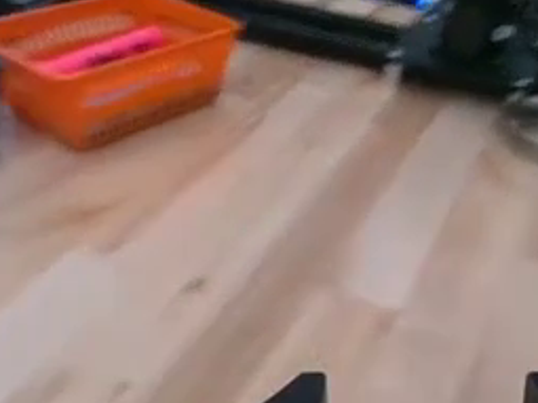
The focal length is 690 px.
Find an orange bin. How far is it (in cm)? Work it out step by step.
Position in the image: (104, 102)
Edges: (3, 91), (234, 41)
Size in the image = √((234 - 3)² + (91 - 41)²) = 236 px
Real size ≈ 15.9 cm
Depth = focal length · real size / size in the image = 690 · 15.9 / 236 = 46.5 cm
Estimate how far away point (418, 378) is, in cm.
31.8
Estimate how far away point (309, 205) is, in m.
0.42
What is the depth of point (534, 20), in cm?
55.5
